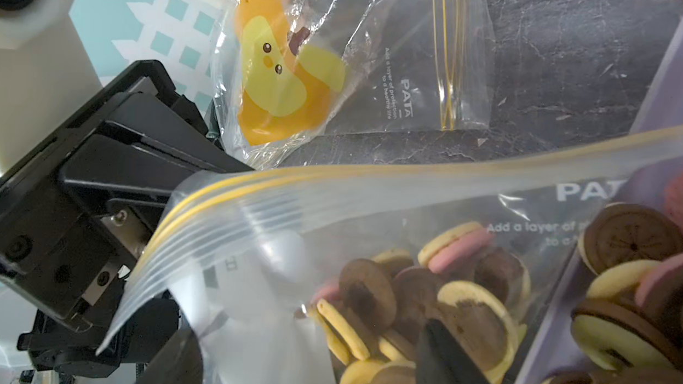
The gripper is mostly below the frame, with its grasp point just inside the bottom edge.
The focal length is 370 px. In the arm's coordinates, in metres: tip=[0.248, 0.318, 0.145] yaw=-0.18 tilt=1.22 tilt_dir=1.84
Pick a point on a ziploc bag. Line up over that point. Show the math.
Ziploc bag: at (355, 41)
Where the gripper would land: (520, 370)
Offset right in the image ≈ -0.043 m
Offset up in the image ≈ 0.193 m
Image right, in the arm's axes = (cos(yaw), sin(yaw)) = (cos(-0.18), sin(-0.18)) = (0.984, -0.179)
Image up, in the arm's axes = (-sin(yaw), cos(yaw)) = (0.179, 0.984)
Move = offset right · image right + offset up · image up = -0.043 · (0.984, -0.179) + 0.193 · (0.179, 0.984) = (-0.008, 0.198) m
Target = tip + move = (0.248, 0.318) + (-0.008, 0.198) = (0.240, 0.516) m
Length of the move = √((-0.008)² + 0.198²) = 0.198 m
Lined up already (within 0.02 m)? 0.198 ≥ 0.02, so no
